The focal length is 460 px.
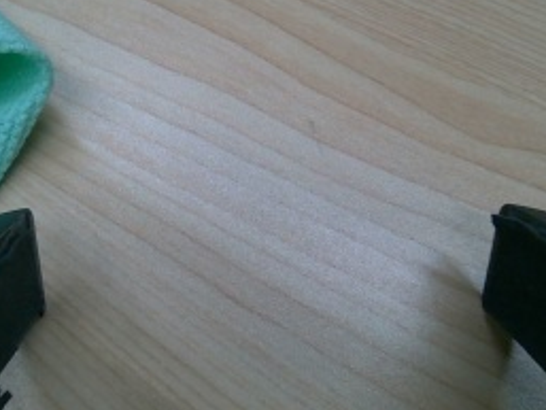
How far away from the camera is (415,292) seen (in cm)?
10.3

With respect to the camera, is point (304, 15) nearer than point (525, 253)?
No

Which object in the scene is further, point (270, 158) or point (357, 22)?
point (357, 22)

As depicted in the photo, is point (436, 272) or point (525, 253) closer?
point (525, 253)

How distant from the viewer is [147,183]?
4.23 inches

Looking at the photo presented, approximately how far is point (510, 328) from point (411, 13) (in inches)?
3.69

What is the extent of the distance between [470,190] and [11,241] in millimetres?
100

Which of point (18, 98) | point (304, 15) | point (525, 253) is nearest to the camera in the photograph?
point (525, 253)

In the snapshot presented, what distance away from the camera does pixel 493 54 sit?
0.136 metres

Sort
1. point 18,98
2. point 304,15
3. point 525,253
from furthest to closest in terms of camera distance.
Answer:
point 304,15 > point 18,98 > point 525,253

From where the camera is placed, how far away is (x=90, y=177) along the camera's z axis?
107mm

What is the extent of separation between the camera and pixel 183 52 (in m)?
0.126

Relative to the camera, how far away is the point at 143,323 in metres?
0.094

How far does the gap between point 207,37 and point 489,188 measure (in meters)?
0.084

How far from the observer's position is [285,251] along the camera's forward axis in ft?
0.341

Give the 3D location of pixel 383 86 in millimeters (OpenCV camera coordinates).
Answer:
(29, -32, 127)

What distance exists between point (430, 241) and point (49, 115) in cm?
9.8

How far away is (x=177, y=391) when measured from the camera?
0.293 ft

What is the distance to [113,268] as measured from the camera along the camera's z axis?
0.098m

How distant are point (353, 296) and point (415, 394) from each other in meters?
0.022

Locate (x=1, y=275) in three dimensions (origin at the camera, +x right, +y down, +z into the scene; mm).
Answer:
(-42, 11, 67)

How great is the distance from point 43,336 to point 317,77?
9.2cm

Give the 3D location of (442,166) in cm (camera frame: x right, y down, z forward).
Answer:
(4.1, -0.9, 11.8)
